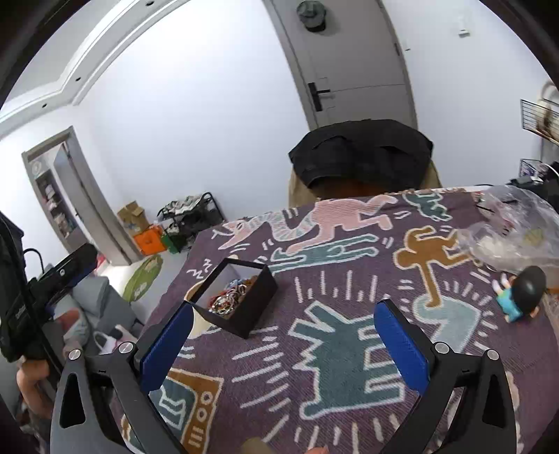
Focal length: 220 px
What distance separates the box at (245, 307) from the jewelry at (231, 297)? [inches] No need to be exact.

2 in

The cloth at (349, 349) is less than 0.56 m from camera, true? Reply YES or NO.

YES

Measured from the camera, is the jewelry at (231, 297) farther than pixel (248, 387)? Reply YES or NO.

YES

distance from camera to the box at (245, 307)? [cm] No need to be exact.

30 cm

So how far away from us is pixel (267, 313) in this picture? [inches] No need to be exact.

13 in

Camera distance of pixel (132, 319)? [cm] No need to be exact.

128 cm

